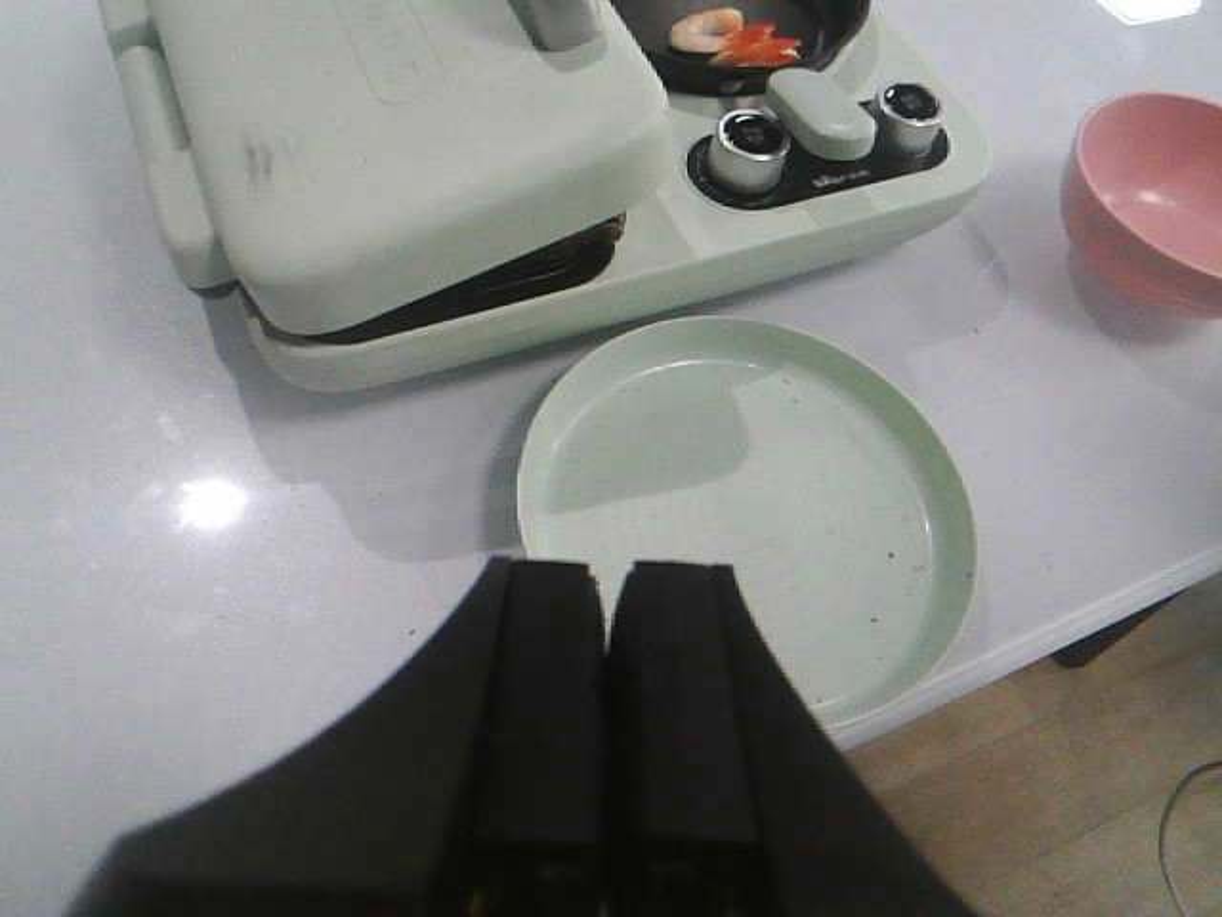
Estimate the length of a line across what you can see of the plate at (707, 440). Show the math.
Real size ≈ 18.6 cm
Opposite edges: (553, 390), (966, 608)
Size in pixels = √((966 − 553)² + (608 − 390)²) = 467 px
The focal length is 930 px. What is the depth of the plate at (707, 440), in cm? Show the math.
Distance = focal length × real size / size in pixels = 930 × 18.6 / 467 = 37.0 cm
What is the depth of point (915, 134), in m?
0.43
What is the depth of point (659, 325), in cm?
41.6
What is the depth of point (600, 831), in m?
0.07
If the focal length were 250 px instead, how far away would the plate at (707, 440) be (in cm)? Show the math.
Distance = focal length × real size / size in pixels = 250 × 18.6 / 467 = 10.0 cm
